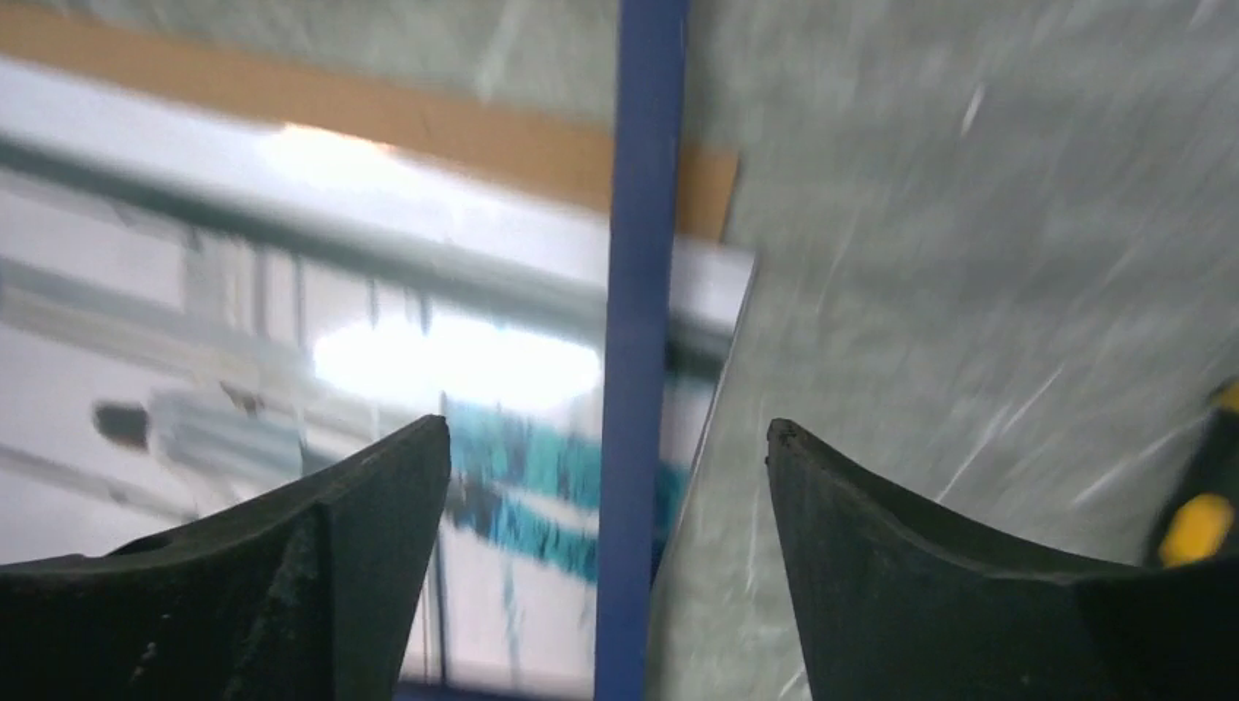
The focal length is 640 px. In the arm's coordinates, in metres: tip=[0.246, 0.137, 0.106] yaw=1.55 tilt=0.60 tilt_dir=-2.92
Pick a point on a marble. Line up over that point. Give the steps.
Marble: at (986, 215)
Going straight down, the gripper lands at: (653, 335)
Offset right in the image ~ 0.113 m
Offset up in the image ~ 0.041 m
Image right, in the arm's axes = (cos(yaw), sin(yaw)) = (cos(1.55), sin(1.55)) = (0.021, 1.000)
Image up, in the arm's axes = (-sin(yaw), cos(yaw)) = (-1.000, 0.021)
Move = offset right * image right + offset up * image up = 0.113 * (0.021, 1.000) + 0.041 * (-1.000, 0.021) = (-0.039, 0.114) m
New position = tip + move = (0.246, 0.137) + (-0.039, 0.114) = (0.207, 0.251) m
Distance to move = sqrt((-0.039)**2 + 0.114**2) = 0.120 m
Already lined up (within 0.02 m)? 0.120 >= 0.02, so no
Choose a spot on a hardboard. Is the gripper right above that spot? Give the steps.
Hardboard: at (535, 152)
Going straight down, the gripper lands at: (653, 335)
Offset right in the image ~ -0.047 m
Offset up in the image ~ 0.063 m
Image right, in the arm's axes = (cos(yaw), sin(yaw)) = (cos(1.55), sin(1.55)) = (0.021, 1.000)
Image up, in the arm's axes = (-sin(yaw), cos(yaw)) = (-1.000, 0.021)
Move = offset right * image right + offset up * image up = -0.047 * (0.021, 1.000) + 0.063 * (-1.000, 0.021) = (-0.064, -0.046) m
New position = tip + move = (0.246, 0.137) + (-0.064, -0.046) = (0.182, 0.091) m
Distance to move = sqrt((-0.064)**2 + (-0.046)**2) = 0.079 m
Lined up (within 0.02 m)? 0.079 >= 0.02, so no
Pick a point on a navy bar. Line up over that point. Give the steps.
Navy bar: at (656, 35)
Going straight down, the gripper lands at: (653, 335)
Offset right in the image ~ 0.000 m
Offset up in the image ~ 0.098 m
Image right, in the arm's axes = (cos(yaw), sin(yaw)) = (cos(1.55), sin(1.55)) = (0.021, 1.000)
Image up, in the arm's axes = (-sin(yaw), cos(yaw)) = (-1.000, 0.021)
Move = offset right * image right + offset up * image up = 0.000 * (0.021, 1.000) + 0.098 * (-1.000, 0.021) = (-0.098, 0.002) m
New position = tip + move = (0.246, 0.137) + (-0.098, 0.002) = (0.148, 0.139) m
Distance to move = sqrt((-0.098)**2 + 0.002**2) = 0.098 m
Already lined up (within 0.02 m)? 0.098 >= 0.02, so no
